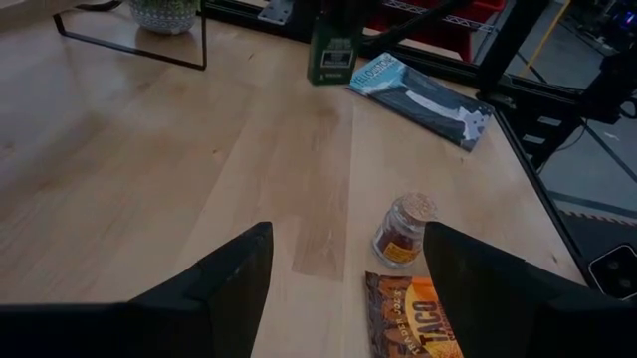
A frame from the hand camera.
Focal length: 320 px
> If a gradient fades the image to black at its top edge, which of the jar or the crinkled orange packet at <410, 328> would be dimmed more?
the jar
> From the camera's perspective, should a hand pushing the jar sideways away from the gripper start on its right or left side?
left
